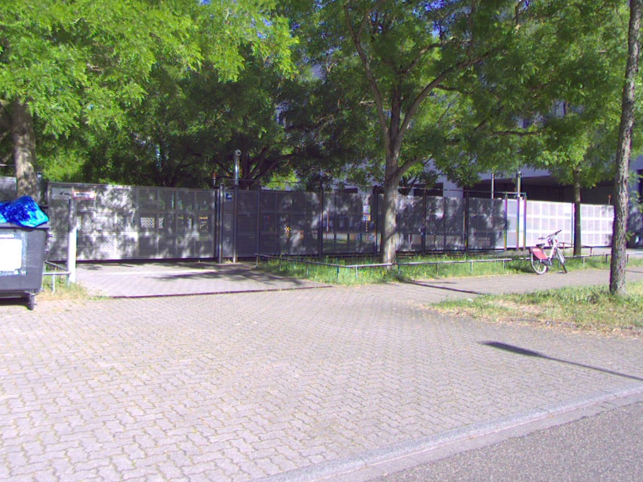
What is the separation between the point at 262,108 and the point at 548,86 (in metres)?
8.85

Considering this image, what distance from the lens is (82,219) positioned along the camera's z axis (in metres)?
14.6

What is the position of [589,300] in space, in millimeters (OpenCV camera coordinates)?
(4381, 929, 9775)

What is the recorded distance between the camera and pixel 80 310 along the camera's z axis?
7.69m

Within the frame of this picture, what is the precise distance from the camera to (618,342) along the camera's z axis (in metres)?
7.54

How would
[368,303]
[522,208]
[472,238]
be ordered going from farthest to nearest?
[522,208] > [472,238] > [368,303]

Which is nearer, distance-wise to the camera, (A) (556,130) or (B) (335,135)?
(A) (556,130)

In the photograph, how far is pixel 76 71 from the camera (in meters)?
6.16

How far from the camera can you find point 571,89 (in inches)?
500

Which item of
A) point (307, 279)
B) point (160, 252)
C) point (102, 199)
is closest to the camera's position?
point (307, 279)

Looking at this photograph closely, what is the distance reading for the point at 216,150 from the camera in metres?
19.1

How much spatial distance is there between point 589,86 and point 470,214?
11314mm

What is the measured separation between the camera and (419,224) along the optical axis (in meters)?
22.2

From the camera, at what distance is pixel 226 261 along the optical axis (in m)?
16.0

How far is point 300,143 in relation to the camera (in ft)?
69.1

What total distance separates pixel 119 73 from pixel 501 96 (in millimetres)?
8509

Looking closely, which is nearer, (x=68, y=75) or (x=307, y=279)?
(x=68, y=75)

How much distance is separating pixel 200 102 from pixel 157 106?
2311 mm

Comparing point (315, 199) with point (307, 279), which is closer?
point (307, 279)

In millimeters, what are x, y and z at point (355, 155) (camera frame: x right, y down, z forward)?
(1250, -3127, 21123)

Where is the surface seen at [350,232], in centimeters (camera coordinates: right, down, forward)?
(98, -31, 2014)

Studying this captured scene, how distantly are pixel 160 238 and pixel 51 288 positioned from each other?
7235 millimetres

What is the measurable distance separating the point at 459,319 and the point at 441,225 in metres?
15.0
